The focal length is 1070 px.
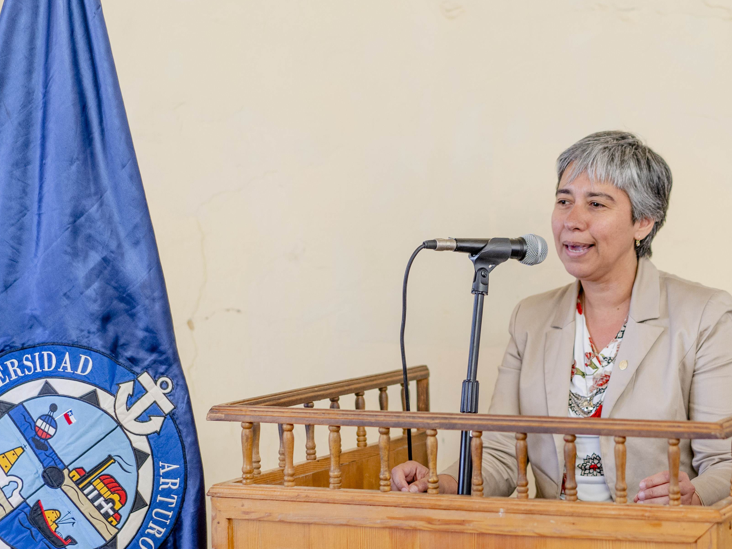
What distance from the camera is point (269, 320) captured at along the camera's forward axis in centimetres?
315

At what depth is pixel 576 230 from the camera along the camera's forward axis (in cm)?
210

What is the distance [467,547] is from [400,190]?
65.0 inches

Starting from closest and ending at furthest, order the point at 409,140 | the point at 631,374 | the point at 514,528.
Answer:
the point at 514,528 → the point at 631,374 → the point at 409,140

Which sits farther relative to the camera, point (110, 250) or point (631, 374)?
point (110, 250)

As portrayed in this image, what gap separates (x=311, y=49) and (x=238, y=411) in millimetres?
1603

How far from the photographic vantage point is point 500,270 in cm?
307

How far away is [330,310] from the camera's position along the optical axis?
3145 millimetres

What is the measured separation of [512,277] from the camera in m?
3.07

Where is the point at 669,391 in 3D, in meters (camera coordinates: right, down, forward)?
(0.58, 0.22, 2.01)

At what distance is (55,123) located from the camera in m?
2.56

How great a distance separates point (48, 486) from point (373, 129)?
1.31 meters

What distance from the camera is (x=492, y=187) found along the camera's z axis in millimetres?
3059

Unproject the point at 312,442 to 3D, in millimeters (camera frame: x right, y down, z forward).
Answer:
(-91, 292, 1874)

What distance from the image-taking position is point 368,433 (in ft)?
9.04

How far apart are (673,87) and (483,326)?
887 millimetres

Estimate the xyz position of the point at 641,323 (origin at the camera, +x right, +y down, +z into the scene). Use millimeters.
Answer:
(545, 96, 2080)

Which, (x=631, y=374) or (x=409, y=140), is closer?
(x=631, y=374)

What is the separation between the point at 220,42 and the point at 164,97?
23 centimetres

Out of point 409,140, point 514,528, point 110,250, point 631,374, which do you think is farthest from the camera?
point 409,140

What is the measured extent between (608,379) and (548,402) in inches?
5.1

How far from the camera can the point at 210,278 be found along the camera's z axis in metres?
3.16

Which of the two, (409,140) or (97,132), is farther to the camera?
(409,140)
